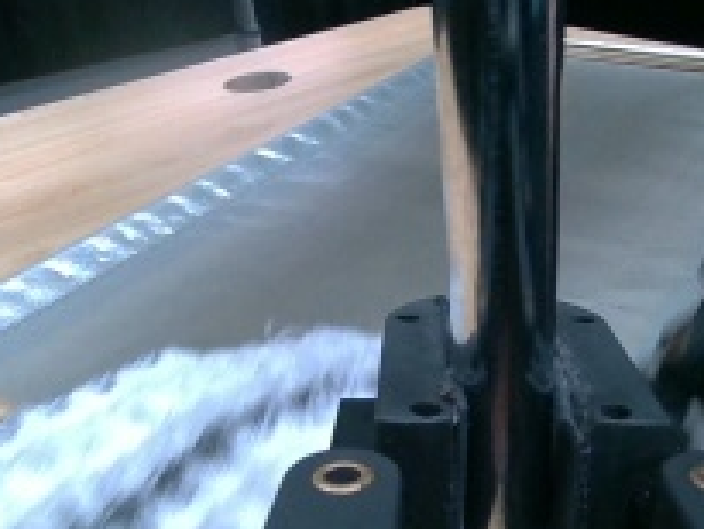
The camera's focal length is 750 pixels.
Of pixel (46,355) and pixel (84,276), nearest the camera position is pixel (46,355).
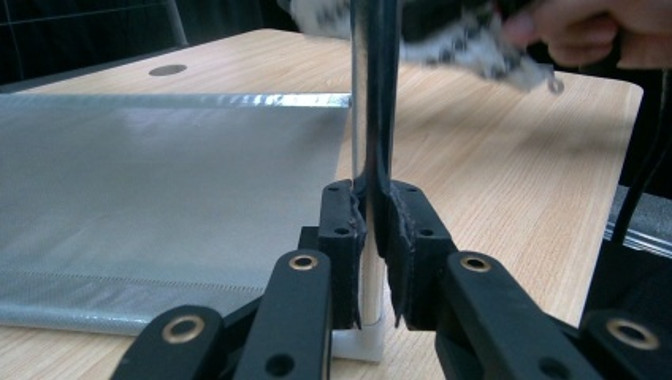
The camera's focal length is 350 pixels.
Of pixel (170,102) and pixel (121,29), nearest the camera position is pixel (170,102).
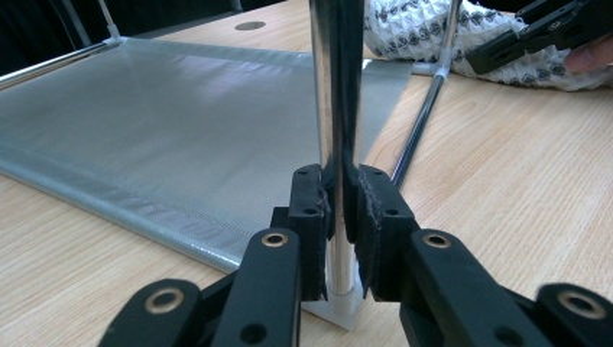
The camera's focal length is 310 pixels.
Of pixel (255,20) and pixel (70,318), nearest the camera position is pixel (70,318).
